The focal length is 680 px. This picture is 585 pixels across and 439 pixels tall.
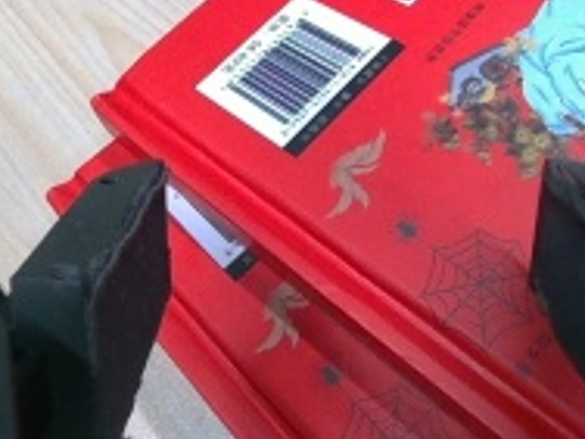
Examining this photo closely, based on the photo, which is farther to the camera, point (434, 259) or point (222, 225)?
point (222, 225)

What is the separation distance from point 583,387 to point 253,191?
6.6 cm

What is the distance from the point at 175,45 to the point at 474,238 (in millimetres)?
82

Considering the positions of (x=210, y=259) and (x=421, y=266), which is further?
(x=210, y=259)

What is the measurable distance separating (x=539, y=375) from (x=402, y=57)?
6.8 centimetres

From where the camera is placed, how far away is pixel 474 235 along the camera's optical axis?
115mm

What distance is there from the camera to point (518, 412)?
10.3cm

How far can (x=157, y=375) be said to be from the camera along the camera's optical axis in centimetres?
15.4

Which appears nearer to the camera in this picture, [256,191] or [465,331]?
[465,331]

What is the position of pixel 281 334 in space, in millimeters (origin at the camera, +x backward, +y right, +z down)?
(-127, -2, 21)

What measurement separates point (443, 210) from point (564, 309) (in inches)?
1.38

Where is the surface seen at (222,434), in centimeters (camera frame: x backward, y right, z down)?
(-14.5, -1.5, 4.5)

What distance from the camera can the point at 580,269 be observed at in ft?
0.271

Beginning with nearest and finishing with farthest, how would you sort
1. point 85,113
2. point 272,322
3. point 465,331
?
point 465,331 → point 272,322 → point 85,113

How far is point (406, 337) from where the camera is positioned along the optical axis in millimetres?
112

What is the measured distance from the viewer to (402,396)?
0.116 metres

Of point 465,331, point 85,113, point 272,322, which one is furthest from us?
point 85,113

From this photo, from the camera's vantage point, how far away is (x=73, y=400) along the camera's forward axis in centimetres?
7.0

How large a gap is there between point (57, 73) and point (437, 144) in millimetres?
131

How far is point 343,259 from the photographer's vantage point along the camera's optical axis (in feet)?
0.395

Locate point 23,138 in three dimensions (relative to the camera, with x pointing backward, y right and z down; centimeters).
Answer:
(-19.5, -7.8, -2.4)

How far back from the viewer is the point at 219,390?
4.93 inches
